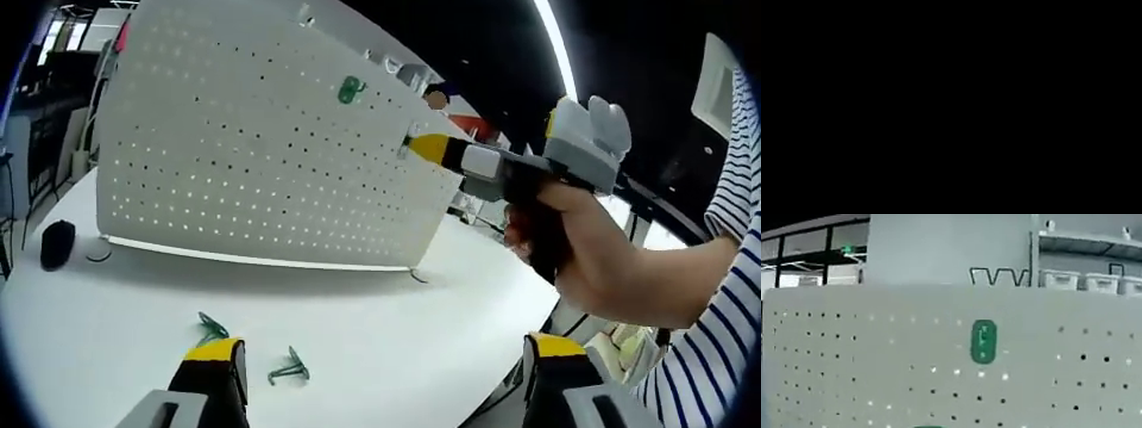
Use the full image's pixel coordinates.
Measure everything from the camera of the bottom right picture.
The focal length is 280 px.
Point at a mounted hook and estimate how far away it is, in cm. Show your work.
Location: (982, 342)
Edge pixels: (983, 320), (983, 364)
Size in pixels = 364 - 320 = 44 px
True size ≈ 4.4 cm
Distance = focal length · true size / size in pixels = 280 · 4.4 / 44 = 28.0 cm
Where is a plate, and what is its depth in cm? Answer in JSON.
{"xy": [1081, 410], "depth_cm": 24.4}
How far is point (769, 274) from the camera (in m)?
4.177
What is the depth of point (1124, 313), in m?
0.224
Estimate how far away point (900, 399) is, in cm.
31.3
